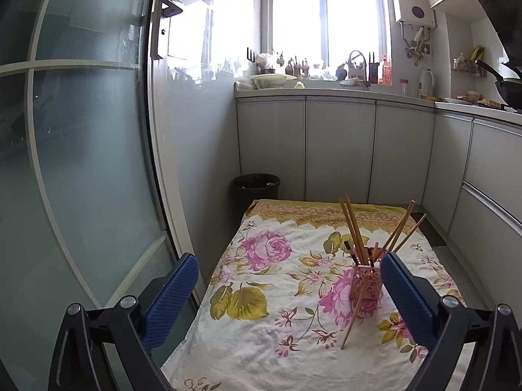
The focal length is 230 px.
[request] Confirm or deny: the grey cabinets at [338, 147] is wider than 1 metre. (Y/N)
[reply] N.
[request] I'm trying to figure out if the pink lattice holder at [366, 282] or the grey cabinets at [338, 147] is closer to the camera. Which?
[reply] The pink lattice holder.
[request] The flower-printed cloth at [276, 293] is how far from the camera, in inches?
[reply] 18.2 inches.
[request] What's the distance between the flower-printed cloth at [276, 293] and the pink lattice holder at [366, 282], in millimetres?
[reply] 196 millimetres.
